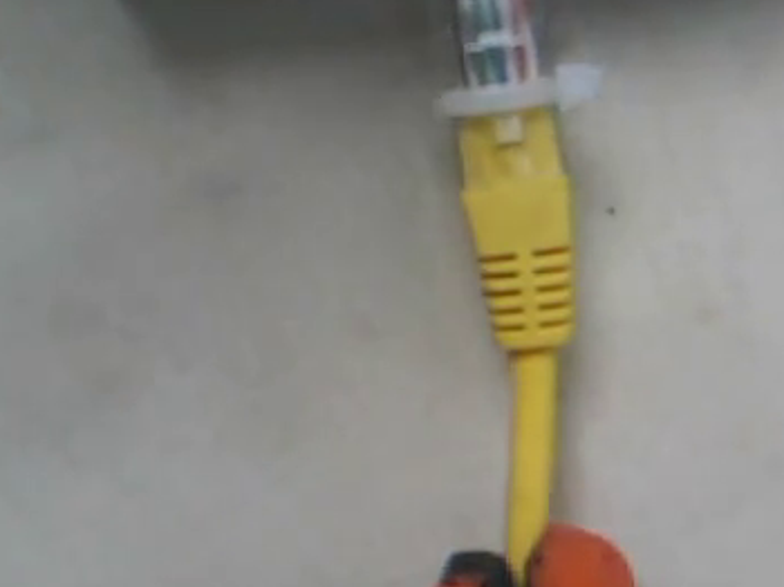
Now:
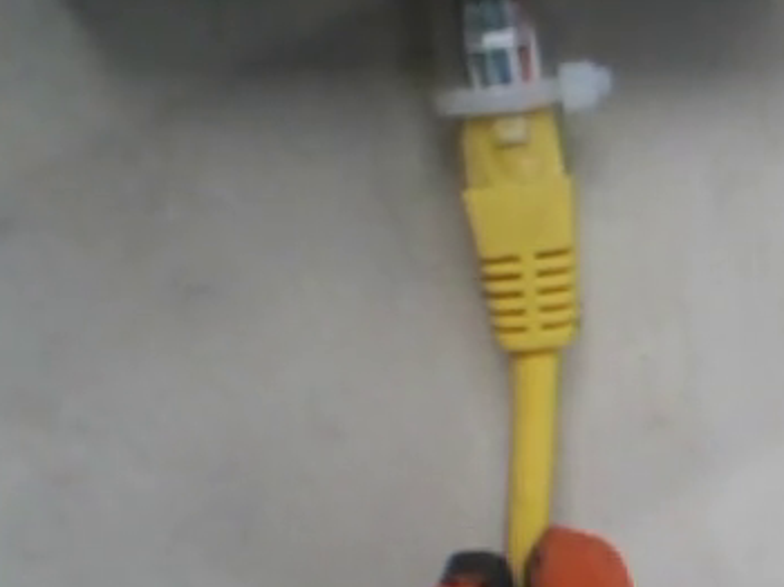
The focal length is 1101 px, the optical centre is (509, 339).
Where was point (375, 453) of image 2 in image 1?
[400, 365]
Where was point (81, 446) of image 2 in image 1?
[116, 364]
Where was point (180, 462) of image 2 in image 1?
[210, 378]
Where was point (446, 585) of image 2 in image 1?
on the gripper
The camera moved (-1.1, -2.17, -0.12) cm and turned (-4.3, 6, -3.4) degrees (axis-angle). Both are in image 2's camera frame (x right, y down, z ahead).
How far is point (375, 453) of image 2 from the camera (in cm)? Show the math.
Match in image 1: (400, 365)
Lens distortion: small
Corrected for the turn = (400, 365) rotated by (4.3, -6, 3.4) degrees = (283, 272)
Parallax in y = 272 - 453 = -181 px
Pixels from centre = 272 - 339 = -67 px
Depth = (focal length · move down - pixels from centre · move ahead) / parallax = (1101 · (-2.17) - (-67) · (-0.12)) / (-181) = (-2389.17 - 8.04) / (-181) = -2397.21 / (-181) = 13.2 cm
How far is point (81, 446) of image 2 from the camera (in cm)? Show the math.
Match in image 1: (116, 364)
Lens distortion: small
Corrected for the turn = (116, 364) rotated by (4.3, -6, 3.4) degrees = (-19, 253)
Parallax in y = 253 - 446 = -193 px
Pixels from centre = 253 - 339 = -86 px
Depth = (focal length · move down - pixels from centre · move ahead) / parallax = (1101 · (-2.17) - (-86) · (-0.12)) / (-193) = (-2389.17 - 10.32) / (-193) = -2399.49 / (-193) = 12.4 cm
